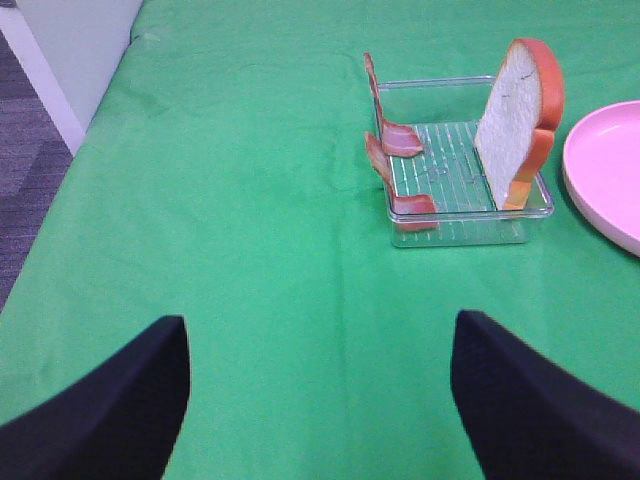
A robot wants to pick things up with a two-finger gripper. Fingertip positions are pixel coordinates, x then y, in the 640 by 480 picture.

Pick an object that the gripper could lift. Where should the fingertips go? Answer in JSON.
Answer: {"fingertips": [[342, 169], [409, 164]]}

